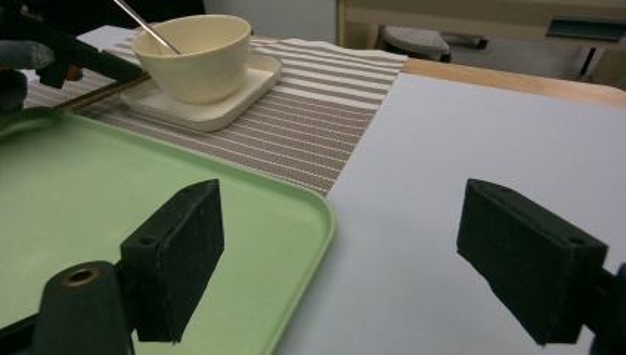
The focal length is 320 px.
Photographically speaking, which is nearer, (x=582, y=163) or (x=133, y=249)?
(x=133, y=249)

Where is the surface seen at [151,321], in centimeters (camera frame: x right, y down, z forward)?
(-3.3, 3.0, 6.6)

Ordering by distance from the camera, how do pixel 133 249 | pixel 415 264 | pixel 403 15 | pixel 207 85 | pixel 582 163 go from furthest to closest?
pixel 403 15 > pixel 207 85 > pixel 582 163 > pixel 415 264 > pixel 133 249

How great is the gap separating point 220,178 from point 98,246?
0.318 ft

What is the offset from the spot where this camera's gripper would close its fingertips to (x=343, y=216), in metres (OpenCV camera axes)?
(0.014, 0.022, 0.121)

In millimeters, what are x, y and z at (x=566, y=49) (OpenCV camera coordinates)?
(1431, -717, 1795)

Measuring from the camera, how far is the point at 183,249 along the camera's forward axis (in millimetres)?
72

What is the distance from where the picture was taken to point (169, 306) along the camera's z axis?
2.59 inches

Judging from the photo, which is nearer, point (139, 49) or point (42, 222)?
point (42, 222)

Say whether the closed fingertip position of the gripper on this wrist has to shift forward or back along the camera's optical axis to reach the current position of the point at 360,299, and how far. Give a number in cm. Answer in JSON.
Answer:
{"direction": "forward", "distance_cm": 7.5}

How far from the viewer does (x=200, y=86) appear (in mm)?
318

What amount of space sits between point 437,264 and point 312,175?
117 mm

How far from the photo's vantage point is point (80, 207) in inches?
9.72

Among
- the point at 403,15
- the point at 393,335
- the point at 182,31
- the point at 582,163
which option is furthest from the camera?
the point at 403,15

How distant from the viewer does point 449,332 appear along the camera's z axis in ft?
0.566

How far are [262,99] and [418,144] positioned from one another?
176 mm

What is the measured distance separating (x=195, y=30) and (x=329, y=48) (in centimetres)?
18.1

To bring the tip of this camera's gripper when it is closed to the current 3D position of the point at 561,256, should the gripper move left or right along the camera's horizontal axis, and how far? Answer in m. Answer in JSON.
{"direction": "right", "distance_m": 0.042}

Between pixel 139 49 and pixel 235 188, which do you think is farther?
pixel 139 49

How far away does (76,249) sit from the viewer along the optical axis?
8.61 inches

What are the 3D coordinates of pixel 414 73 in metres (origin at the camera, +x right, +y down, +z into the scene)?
(0.127, -0.129, 0.399)

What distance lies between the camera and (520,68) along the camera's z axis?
164.9 centimetres

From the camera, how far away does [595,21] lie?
1.064 meters

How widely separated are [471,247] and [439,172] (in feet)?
0.590

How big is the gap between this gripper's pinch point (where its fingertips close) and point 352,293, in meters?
0.102

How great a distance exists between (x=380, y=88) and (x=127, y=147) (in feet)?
0.887

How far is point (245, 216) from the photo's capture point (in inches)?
9.19
